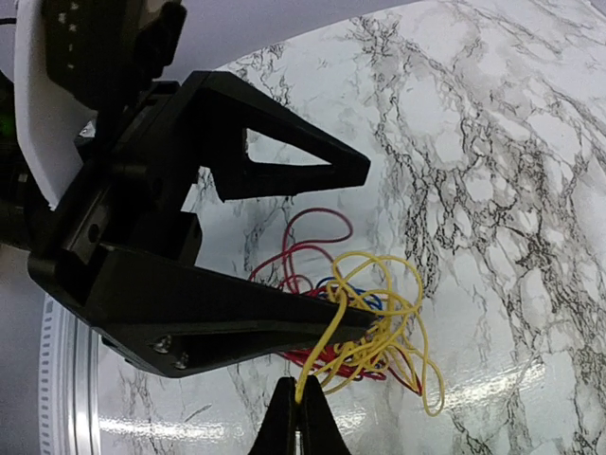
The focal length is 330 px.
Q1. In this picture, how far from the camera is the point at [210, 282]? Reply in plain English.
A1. In this image, the depth of the point at [210, 282] is roughly 8.1 cm.

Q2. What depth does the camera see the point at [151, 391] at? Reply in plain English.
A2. The camera depth at the point at [151, 391] is 23.0 cm.

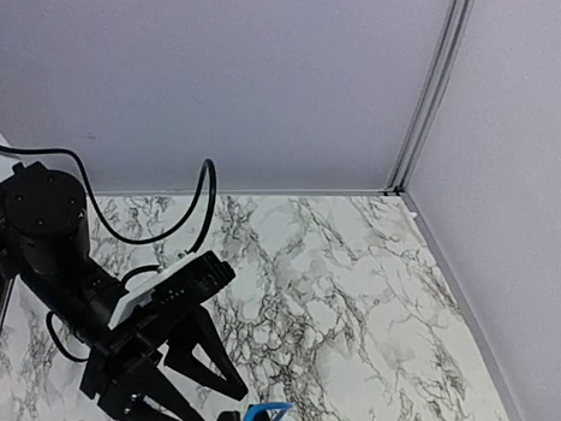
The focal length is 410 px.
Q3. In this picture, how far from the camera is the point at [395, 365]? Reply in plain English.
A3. In this image, the depth of the point at [395, 365] is roughly 53.9 cm.

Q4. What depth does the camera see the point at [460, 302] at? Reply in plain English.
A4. The camera depth at the point at [460, 302] is 64.5 cm.

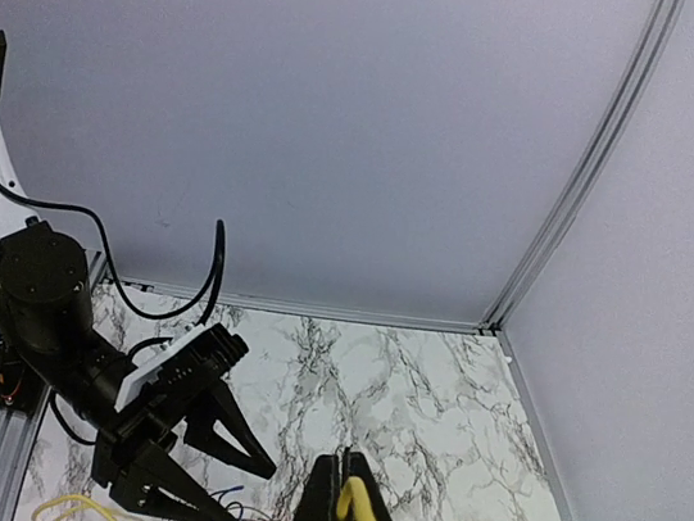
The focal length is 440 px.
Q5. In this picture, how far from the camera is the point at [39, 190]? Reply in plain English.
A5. In this image, the depth of the point at [39, 190] is roughly 58.3 cm.

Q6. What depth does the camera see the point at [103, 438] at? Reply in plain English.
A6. The camera depth at the point at [103, 438] is 22.0 cm.

